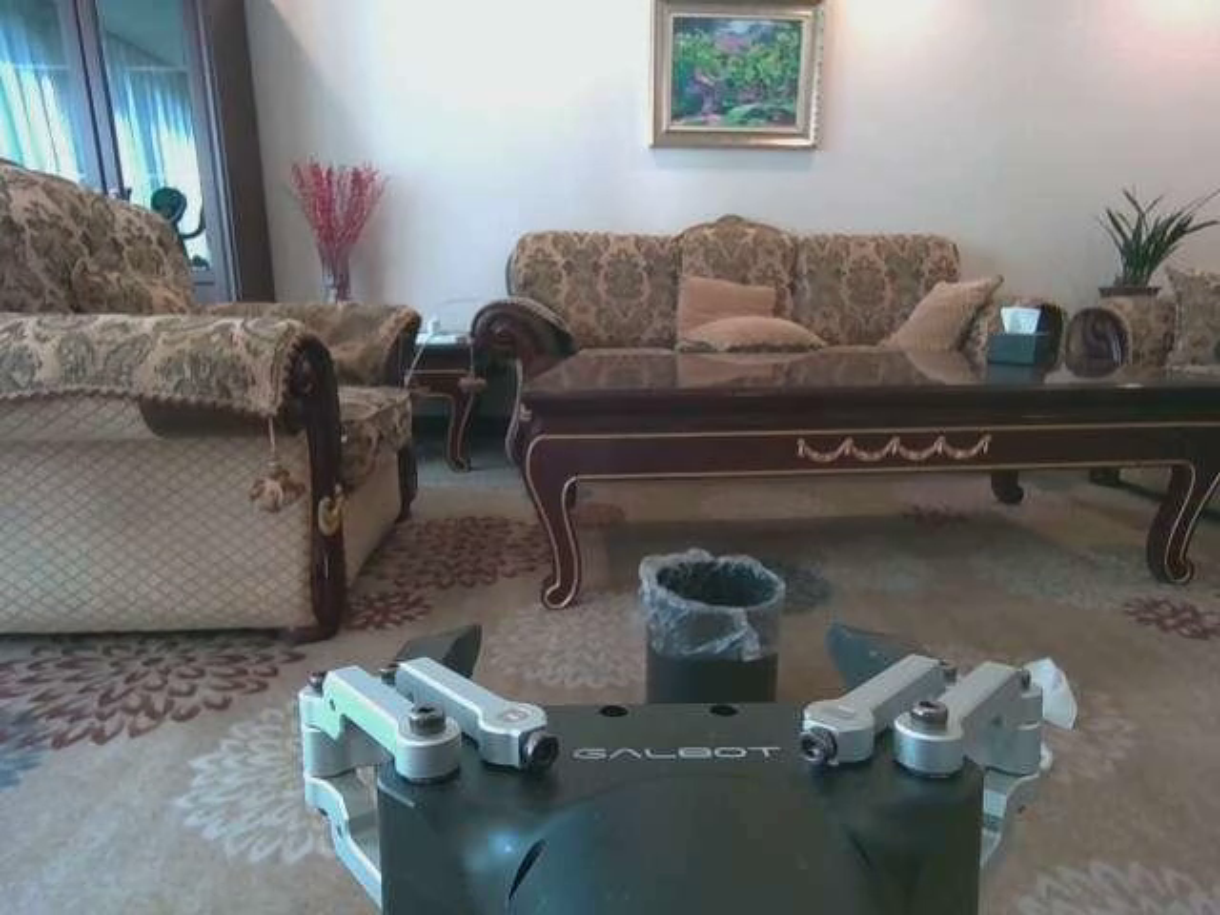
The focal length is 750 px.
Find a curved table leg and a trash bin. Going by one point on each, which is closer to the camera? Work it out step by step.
Curved table leg: pixel (1192, 485), depth ≈ 180.7 cm
Trash bin: pixel (713, 610), depth ≈ 111.5 cm
Compare the depths: 111.5 < 180.7
Answer: trash bin
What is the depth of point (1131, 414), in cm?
174.2
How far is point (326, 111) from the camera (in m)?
3.44
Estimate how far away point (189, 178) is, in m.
3.14
